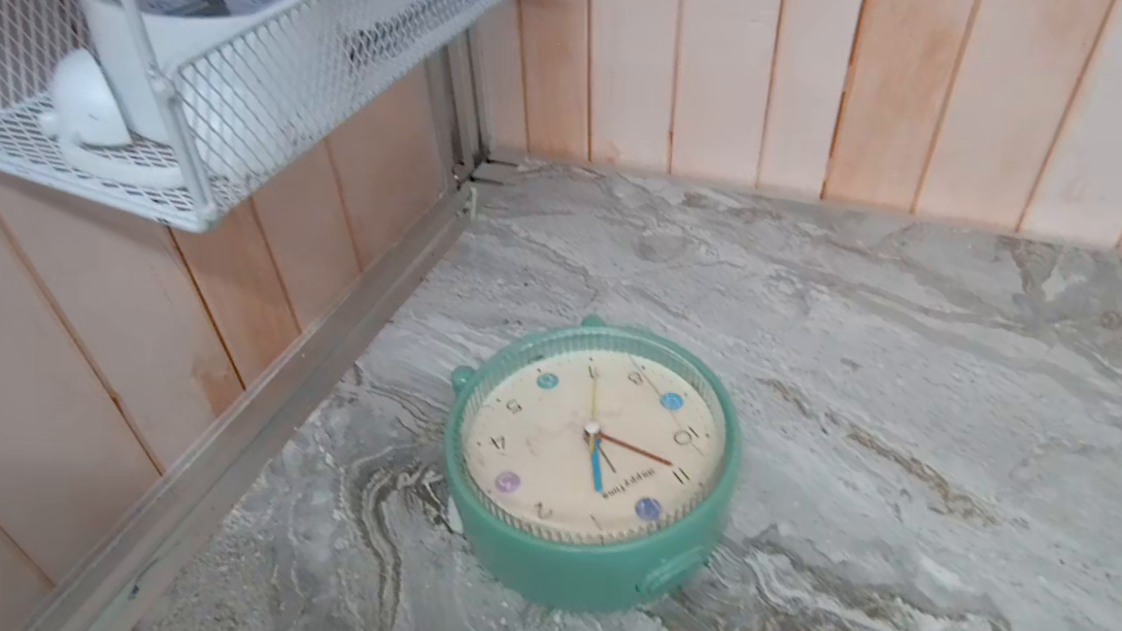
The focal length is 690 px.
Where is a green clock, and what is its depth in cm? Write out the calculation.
Pixel: (590, 436)
Endpoints: (457, 510), (737, 422)
Size in the image = sqrt((737 - 457)^2 + (510 - 422)^2) = 294 px
Physical size: about 11.5 cm
Depth = focal length * physical size / size in the image = 690 * 11.5 / 294 = 27.0 cm
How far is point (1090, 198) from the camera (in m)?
0.455
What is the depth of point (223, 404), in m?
0.378
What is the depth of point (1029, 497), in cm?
30.4
